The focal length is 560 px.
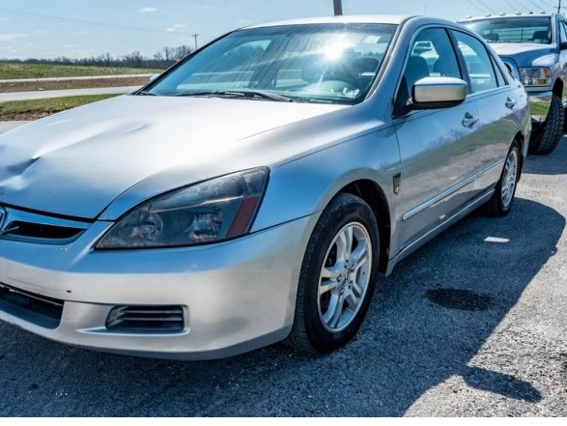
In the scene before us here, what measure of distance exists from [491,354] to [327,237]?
3.30 feet

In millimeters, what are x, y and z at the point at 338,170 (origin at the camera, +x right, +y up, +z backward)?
(237, 184, -2432)

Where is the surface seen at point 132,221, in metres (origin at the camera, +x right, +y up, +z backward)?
(-0.54, -0.03, -1.98)

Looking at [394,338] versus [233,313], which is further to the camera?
[394,338]

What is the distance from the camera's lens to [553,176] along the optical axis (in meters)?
6.68

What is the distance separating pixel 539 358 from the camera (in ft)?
8.67

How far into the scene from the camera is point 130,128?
2.57 m

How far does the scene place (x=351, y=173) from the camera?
250cm

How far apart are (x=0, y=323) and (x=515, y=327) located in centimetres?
265

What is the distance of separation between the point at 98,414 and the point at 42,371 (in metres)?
0.44

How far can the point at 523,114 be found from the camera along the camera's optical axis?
4.98m

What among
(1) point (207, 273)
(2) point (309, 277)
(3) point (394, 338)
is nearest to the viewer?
(1) point (207, 273)

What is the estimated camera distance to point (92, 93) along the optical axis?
95.9ft

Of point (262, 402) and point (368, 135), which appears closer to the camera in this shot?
point (262, 402)

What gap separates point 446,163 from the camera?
3.42m

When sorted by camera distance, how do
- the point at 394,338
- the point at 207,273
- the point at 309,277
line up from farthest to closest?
the point at 394,338 → the point at 309,277 → the point at 207,273

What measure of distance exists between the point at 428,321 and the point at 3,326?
2213 millimetres

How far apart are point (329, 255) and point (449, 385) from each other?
0.74 m

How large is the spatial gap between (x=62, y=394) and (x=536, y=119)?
23.8 feet

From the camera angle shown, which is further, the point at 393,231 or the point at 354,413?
the point at 393,231

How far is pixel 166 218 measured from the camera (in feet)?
6.53

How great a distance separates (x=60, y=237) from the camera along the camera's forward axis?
2.04 metres

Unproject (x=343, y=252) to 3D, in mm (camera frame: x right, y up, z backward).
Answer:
(273, -181, -2591)
